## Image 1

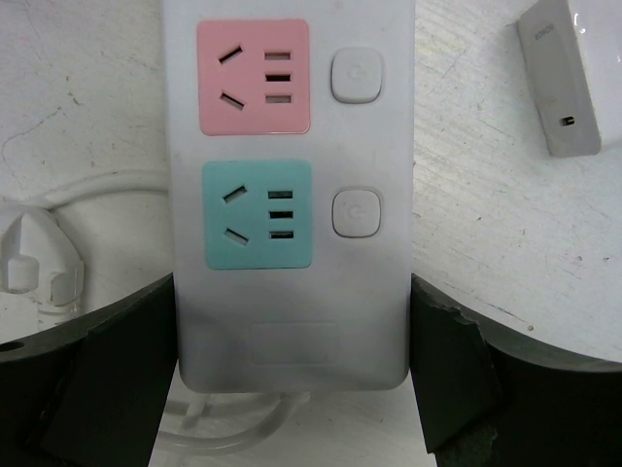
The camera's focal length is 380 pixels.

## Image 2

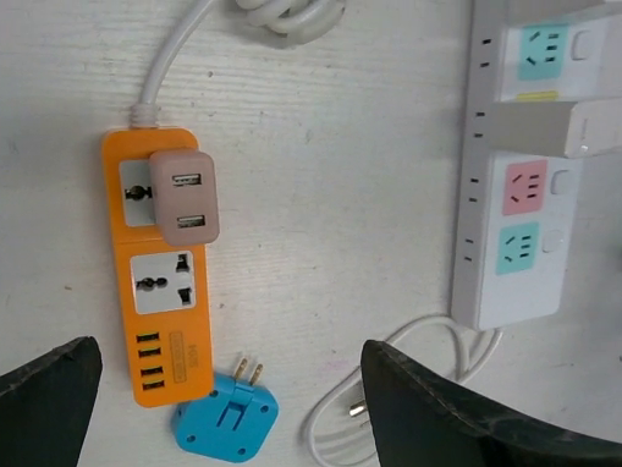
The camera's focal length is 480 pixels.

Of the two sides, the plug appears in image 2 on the left.
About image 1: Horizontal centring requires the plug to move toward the left.
